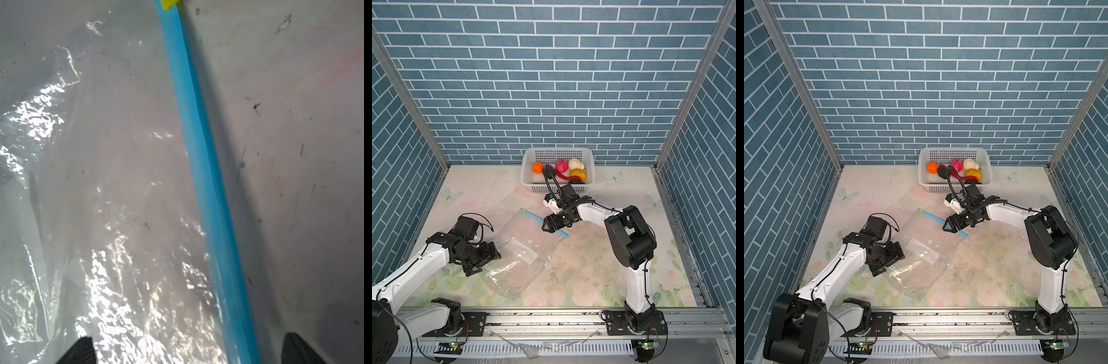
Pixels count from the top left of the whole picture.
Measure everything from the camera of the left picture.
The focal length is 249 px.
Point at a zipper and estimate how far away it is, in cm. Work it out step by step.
Pixel: (206, 188)
Opposite edges: (197, 198), (225, 192)
Apparent size = √((225 - 197)² + (198 - 192)²) = 29 px
Real size ≈ 1.5 cm
Depth = focal length · real size / apparent size = 249 · 1.5 / 29 = 12.9 cm
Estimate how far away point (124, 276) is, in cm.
14.7
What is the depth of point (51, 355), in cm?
17.0
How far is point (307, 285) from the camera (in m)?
0.108
